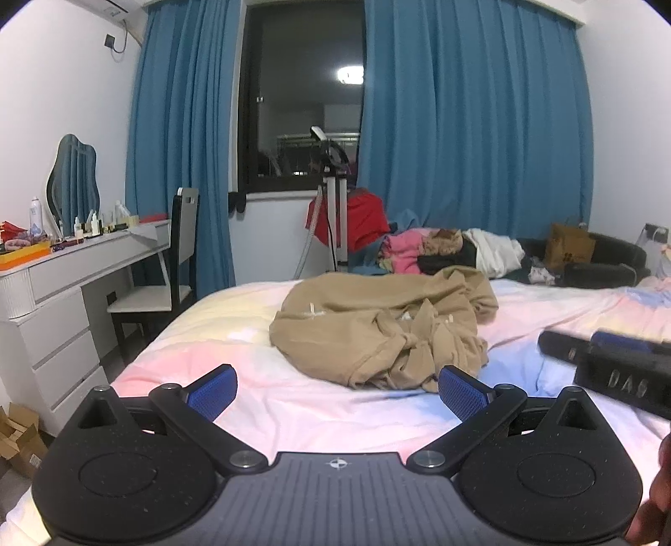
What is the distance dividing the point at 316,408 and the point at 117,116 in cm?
205.6

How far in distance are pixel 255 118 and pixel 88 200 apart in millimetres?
1132

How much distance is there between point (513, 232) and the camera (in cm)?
169.0

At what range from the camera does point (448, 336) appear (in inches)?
17.77

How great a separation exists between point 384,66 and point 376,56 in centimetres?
7.6

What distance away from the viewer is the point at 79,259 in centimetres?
90.2

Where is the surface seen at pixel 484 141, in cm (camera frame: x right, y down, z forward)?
(86.7, -91.2, 156.2)

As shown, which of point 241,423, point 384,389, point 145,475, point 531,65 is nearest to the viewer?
point 145,475

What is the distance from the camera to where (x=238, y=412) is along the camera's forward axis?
34.7 cm

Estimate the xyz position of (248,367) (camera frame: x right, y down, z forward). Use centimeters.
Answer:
(-12.8, 10.4, 43.5)

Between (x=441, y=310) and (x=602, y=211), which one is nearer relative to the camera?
(x=441, y=310)

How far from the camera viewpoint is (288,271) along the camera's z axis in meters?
1.865

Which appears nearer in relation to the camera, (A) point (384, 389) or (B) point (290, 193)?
(A) point (384, 389)

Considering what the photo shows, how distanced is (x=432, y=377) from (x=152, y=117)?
2.070 m

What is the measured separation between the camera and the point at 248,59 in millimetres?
1569

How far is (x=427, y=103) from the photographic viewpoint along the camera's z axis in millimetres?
1476

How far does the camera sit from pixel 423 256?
1.402m

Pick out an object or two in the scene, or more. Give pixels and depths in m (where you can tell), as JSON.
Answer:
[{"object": "pastel bed", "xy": [293, 412], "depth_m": 0.352}, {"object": "crumpled tan garment", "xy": [386, 331]}]
